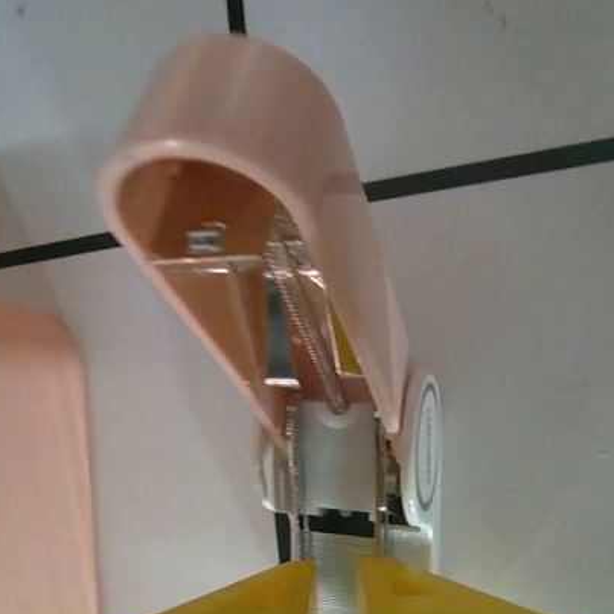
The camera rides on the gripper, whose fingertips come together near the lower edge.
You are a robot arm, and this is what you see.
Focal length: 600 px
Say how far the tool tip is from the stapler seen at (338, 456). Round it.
2 centimeters
